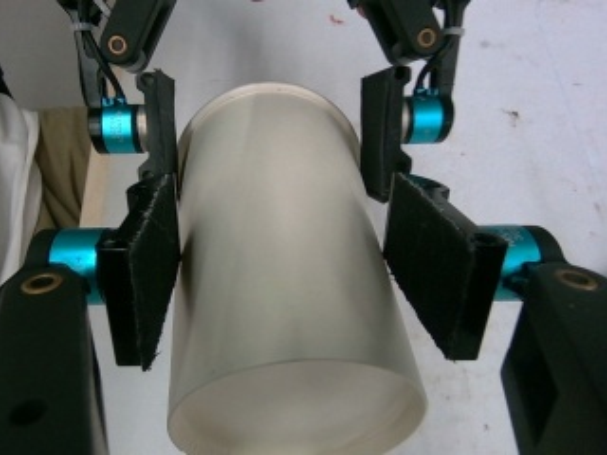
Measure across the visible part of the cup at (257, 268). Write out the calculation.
Actual size ≈ 4.6 cm
Endpoints: (181, 268), (386, 268)
Size in the image = 386 - 181 = 205 px
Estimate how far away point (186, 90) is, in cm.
26.5
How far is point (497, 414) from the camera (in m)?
0.20
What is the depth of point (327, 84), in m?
0.27
